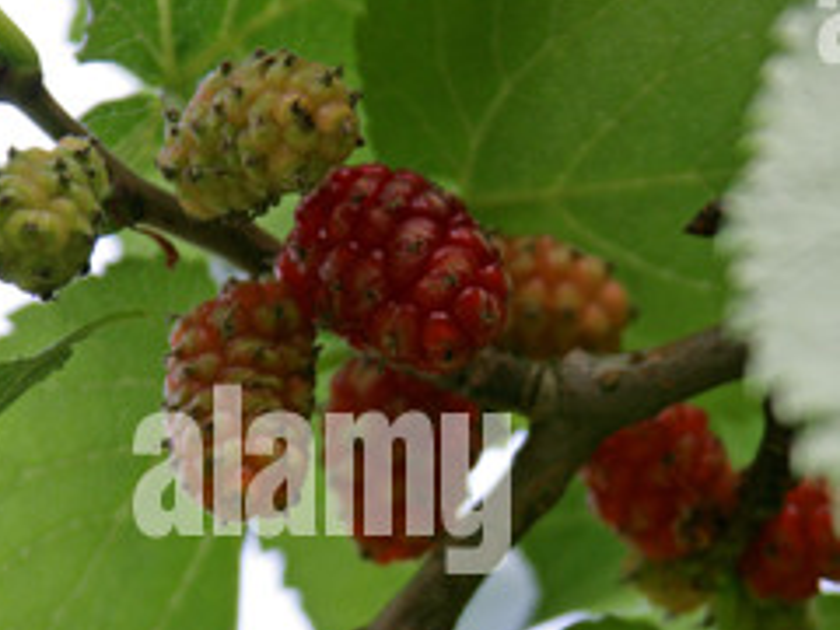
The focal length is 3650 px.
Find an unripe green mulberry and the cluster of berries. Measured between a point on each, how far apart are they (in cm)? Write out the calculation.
Unripe green mulberry: pixel (257, 134), depth ≈ 33.4 cm
Cluster of berries: pixel (320, 281), depth ≈ 34.8 cm
Offset in the image plane ≈ 1.4 cm
Depth offset = 34.8 − 33.4 = 1.4 cm
Distance = √(offset in the image plane² + depth offset²) = √(1.4² + 1.4²) = 2.0 cm
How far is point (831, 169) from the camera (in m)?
0.247
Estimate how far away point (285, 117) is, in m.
0.336
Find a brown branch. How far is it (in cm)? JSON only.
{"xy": [418, 624], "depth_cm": 35.5}
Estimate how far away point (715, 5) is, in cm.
36.3
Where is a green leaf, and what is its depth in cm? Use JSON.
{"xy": [82, 561], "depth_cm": 40.0}
